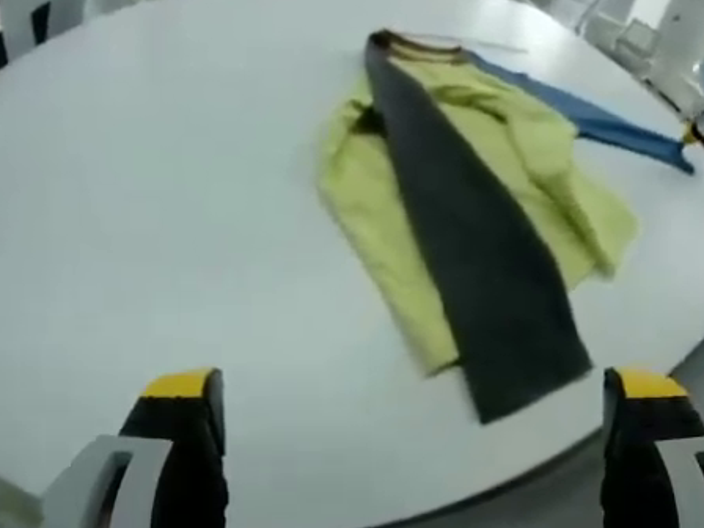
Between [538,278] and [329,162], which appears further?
[329,162]

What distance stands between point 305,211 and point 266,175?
51mm

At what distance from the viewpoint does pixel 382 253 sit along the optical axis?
21.3 centimetres

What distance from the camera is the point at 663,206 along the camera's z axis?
26.6 cm

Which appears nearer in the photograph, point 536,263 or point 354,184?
point 536,263

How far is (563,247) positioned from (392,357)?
161 mm

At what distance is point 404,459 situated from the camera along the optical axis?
0.149 m

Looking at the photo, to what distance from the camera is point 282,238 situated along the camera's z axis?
22.0cm

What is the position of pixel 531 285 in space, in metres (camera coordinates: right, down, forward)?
(0.119, 0.016, 0.200)

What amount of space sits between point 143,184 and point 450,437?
29.1 cm

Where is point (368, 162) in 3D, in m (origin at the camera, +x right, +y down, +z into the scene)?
(0.012, -0.080, 0.256)

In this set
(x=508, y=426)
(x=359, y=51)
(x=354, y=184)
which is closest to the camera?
(x=508, y=426)

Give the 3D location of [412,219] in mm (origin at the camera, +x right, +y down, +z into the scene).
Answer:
(41, -31, 225)

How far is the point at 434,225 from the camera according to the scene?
22.3 cm

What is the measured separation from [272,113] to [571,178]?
0.986 ft

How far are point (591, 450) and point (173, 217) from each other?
33.4 cm

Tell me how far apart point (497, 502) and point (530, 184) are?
0.249m

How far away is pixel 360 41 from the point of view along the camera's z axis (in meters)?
0.415

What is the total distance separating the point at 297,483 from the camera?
0.140 meters

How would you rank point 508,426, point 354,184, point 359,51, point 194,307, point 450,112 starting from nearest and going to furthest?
point 508,426
point 194,307
point 354,184
point 450,112
point 359,51

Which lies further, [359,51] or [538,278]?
[359,51]

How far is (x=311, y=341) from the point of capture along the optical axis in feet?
0.600

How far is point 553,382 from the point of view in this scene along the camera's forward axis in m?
0.167
